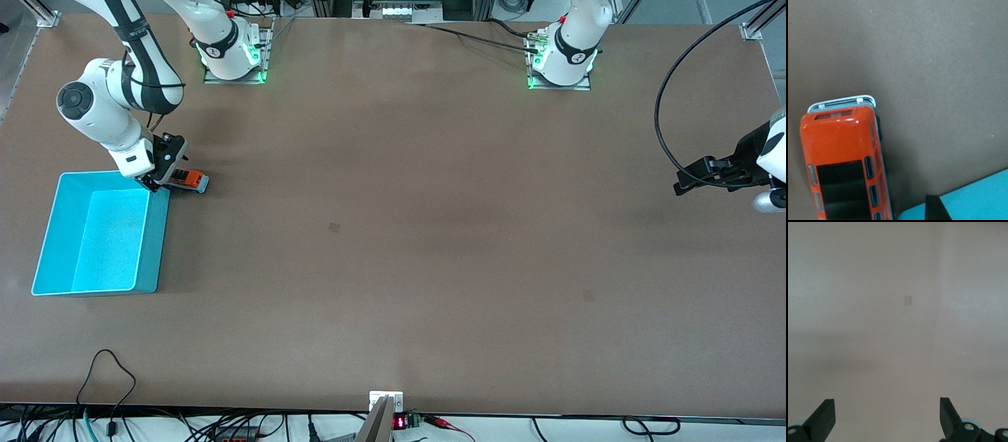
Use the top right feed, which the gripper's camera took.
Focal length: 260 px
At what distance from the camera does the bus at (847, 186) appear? It's about 14.9cm away.
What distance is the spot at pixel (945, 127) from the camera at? 20.3cm, roughly.
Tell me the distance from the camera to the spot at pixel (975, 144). 20.7cm or so.
